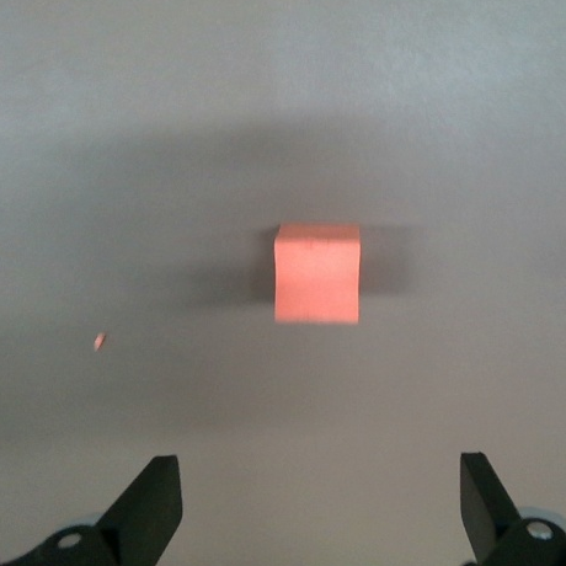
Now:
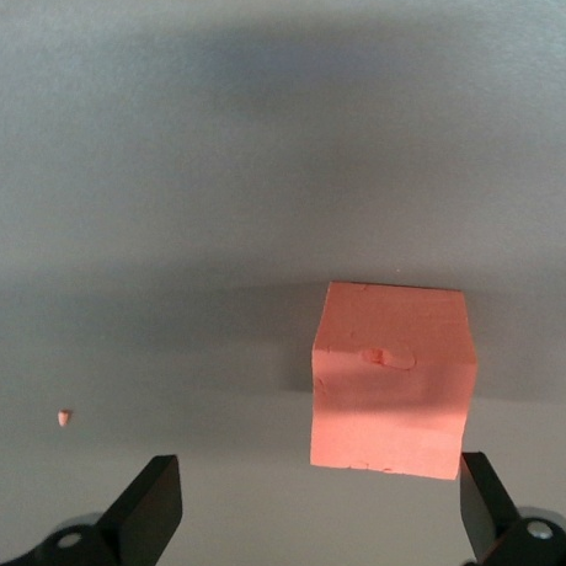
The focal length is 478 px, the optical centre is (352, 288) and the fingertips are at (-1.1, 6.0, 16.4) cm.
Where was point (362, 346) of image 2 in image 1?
[301, 243]
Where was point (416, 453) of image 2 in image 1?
[334, 304]
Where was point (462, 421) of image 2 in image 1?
[356, 282]
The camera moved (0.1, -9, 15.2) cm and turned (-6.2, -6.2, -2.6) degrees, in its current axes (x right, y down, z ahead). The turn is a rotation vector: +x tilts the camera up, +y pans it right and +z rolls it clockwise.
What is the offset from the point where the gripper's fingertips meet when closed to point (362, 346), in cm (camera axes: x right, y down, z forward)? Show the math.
Match in image 1: (301, 243)
Lens distortion: small
With the camera's turn undone = (301, 243) rotated by (6.2, 6.2, 2.6) degrees = (356, 189)
Disparity in y = 189 - 346 = -157 px
Pixels from centre = 189 - 288 = -99 px
Depth = (focal length * move down - pixels from centre * move ahead) / disparity = (478 * (-9) - (-99) * 15.2) / (-157) = (-4302 - (-1504.8)) / (-157) = -2797.2 / (-157) = 17.8 cm
Right of the camera = (x - centre x) * depth / focal length = (362 - 352) * 17.8 / 478 = 0.4 cm
Down from the camera = (y - centre y) * depth / focal length = (346 - 288) * 17.8 / 478 = 2.2 cm
From the fingertips = (right, down, depth) - fingertips = (0.4, 2.2, 17.8) - (-1.1, 6.0, 16.4) = (1.5, -3.8, 1.4) cm
Is that point where the fingertips would close? no
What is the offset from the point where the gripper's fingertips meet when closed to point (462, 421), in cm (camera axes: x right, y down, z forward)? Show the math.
Match in image 1: (356, 282)
Lens distortion: small
With the camera's turn undone = (356, 282) rotated by (6.2, 6.2, 2.6) degrees = (410, 231)
Disparity in y = 231 - 421 = -190 px
Pixels from centre = 231 - 288 = -57 px
Depth = (focal length * move down - pixels from centre * move ahead) / disparity = (478 * (-9) - (-57) * 15.2) / (-190) = (-4302 - (-866.4)) / (-190) = -3435.6 / (-190) = 18.1 cm
Right of the camera = (x - centre x) * depth / focal length = (462 - 352) * 18.1 / 478 = 4.2 cm
Down from the camera = (y - centre y) * depth / focal length = (421 - 288) * 18.1 / 478 = 5.0 cm
From the fingertips = (right, down, depth) - fingertips = (4.2, 5.0, 18.1) - (-1.1, 6.0, 16.4) = (5.3, -1.0, 1.7) cm
Is that point where the fingertips would close? no
